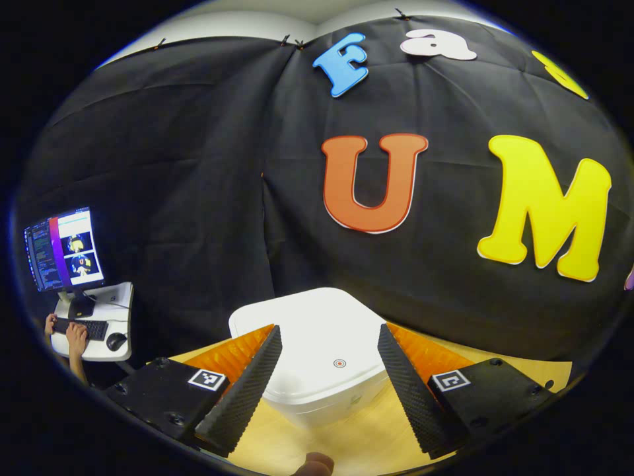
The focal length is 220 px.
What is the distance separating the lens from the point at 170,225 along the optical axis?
0.69 meters

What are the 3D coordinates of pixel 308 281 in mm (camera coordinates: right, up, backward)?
(-35, -184, -766)

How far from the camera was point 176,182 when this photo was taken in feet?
2.15

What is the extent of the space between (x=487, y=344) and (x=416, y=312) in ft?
0.81

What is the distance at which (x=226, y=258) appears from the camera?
2.650 ft

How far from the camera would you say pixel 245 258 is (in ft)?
2.73

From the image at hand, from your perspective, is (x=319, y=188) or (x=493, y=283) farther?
(x=319, y=188)

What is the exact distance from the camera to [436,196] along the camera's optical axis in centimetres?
38.4

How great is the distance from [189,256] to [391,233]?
0.76 m

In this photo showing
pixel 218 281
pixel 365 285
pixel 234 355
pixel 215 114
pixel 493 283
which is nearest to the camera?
pixel 234 355

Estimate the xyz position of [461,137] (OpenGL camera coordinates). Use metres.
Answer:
(0.293, 0.244, -0.318)

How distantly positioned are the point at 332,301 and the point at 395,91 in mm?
578

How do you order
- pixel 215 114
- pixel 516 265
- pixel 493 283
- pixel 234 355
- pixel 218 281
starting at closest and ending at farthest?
pixel 234 355
pixel 516 265
pixel 493 283
pixel 215 114
pixel 218 281

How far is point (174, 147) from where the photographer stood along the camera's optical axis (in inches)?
23.77

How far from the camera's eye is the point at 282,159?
27.21 inches

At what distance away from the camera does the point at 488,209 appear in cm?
30.8

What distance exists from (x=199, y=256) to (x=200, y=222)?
156mm

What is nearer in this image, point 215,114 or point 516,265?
point 516,265

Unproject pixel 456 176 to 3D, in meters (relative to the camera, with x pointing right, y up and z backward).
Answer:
(0.280, 0.147, -0.345)

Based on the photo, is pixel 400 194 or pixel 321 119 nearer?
pixel 400 194

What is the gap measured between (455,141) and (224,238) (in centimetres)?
82.9

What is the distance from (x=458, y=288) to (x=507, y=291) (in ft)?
0.39

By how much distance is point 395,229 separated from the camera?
464mm
